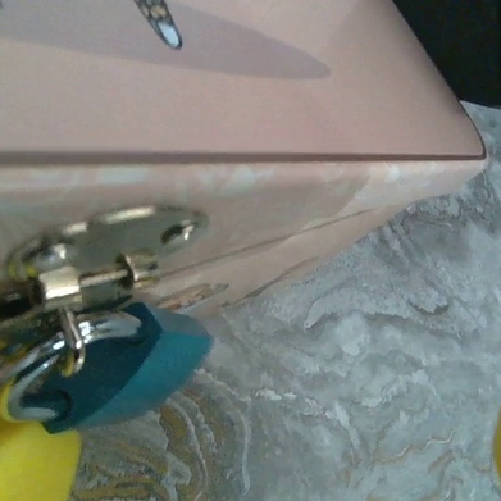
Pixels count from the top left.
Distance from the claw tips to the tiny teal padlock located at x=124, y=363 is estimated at 34 millimeters.
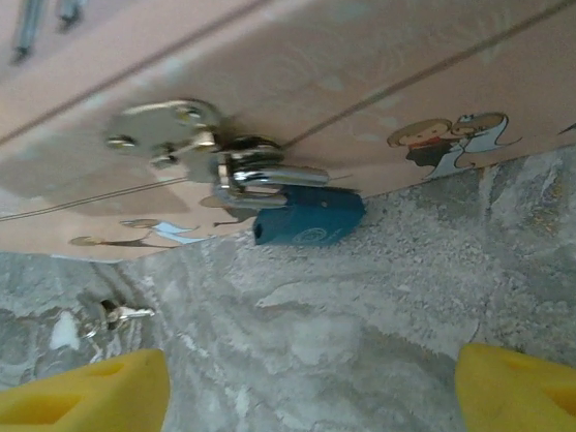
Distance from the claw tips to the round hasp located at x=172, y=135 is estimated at 59 millimeters.
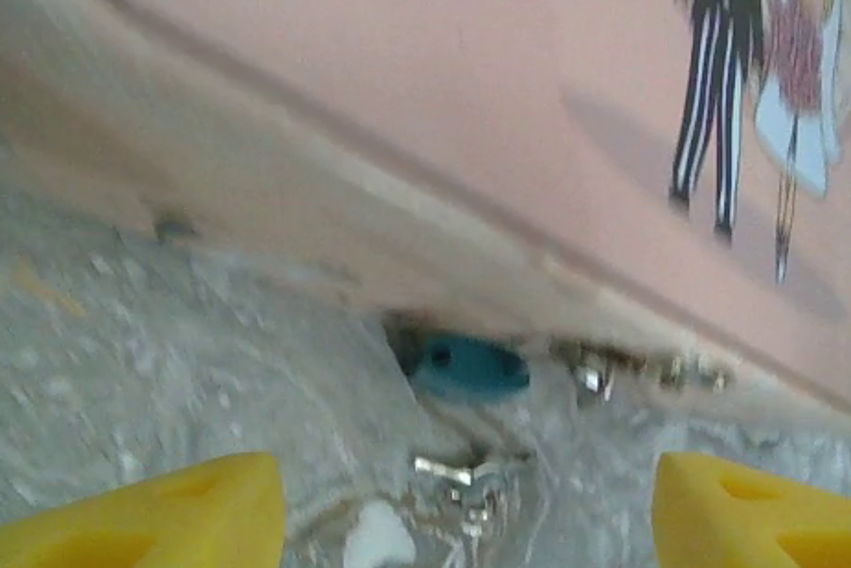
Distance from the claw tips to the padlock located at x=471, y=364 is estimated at 79 millimeters.
